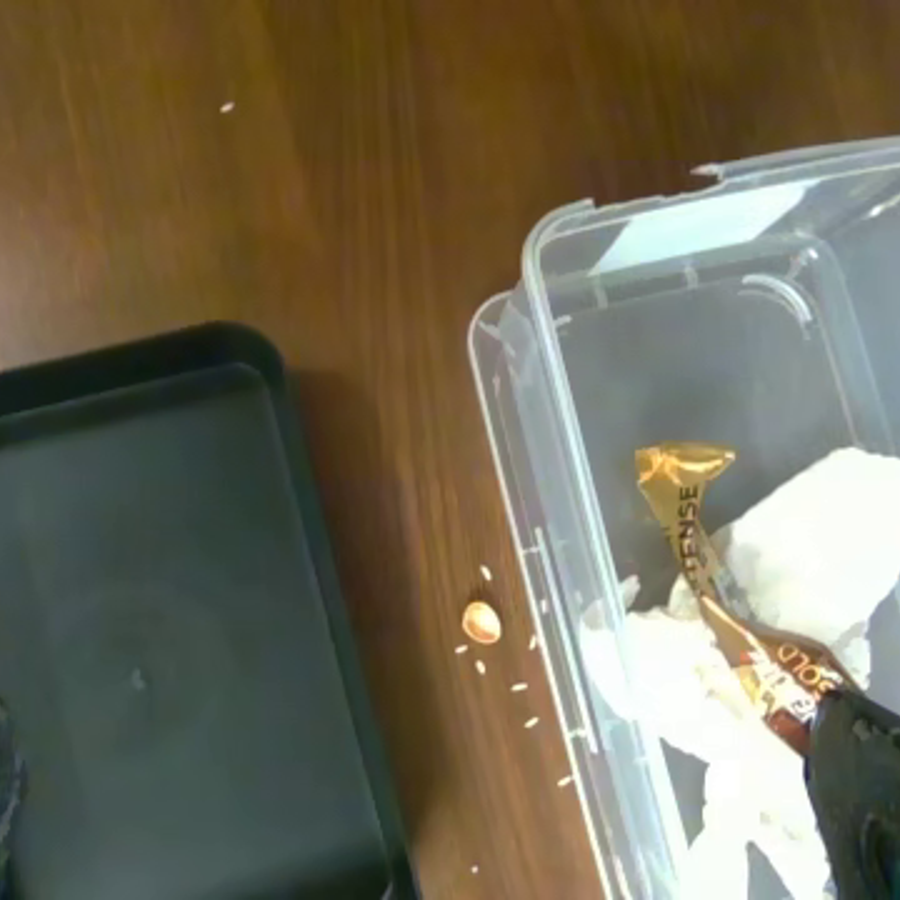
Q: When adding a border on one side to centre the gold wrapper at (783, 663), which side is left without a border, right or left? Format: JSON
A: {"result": "left"}
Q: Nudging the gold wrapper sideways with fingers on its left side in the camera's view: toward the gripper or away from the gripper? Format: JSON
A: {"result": "away from the gripper"}
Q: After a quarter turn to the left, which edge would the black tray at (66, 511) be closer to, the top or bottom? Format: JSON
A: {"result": "bottom"}
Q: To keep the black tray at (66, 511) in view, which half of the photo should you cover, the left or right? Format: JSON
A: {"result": "right"}
